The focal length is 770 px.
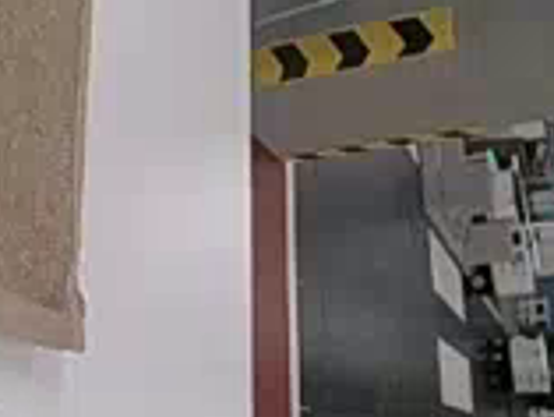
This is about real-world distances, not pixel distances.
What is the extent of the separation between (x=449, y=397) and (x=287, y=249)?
13.334 feet

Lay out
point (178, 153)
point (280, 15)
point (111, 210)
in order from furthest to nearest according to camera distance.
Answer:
point (280, 15) → point (178, 153) → point (111, 210)

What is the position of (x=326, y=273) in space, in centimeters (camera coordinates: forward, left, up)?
(375.6, -22.2, -31.5)

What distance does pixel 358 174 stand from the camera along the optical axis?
15.180 ft

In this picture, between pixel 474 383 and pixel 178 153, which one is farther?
pixel 474 383

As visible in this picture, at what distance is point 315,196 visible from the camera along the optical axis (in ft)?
12.415

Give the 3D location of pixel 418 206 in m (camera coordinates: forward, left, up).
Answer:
(6.474, -1.121, 0.012)

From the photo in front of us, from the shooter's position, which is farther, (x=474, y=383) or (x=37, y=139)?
(x=474, y=383)

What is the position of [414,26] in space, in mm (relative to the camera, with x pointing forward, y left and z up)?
(2311, -390, 529)

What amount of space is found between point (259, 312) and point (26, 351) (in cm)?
261.1

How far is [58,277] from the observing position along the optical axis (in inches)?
12.56

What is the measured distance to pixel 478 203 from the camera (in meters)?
7.718

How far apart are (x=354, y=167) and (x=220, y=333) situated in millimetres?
4125

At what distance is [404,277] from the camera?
5570 mm

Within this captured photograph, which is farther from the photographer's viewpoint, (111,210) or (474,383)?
(474,383)

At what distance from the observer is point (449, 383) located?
6880 mm

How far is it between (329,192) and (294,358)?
1097 millimetres

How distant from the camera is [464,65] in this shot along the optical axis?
8.044ft

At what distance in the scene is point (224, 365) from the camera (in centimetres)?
49.2

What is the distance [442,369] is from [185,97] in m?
6.419

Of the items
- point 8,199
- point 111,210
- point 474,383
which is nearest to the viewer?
point 8,199

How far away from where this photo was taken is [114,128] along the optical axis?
40.0 centimetres

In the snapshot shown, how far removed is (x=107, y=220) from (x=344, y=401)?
356.4 cm
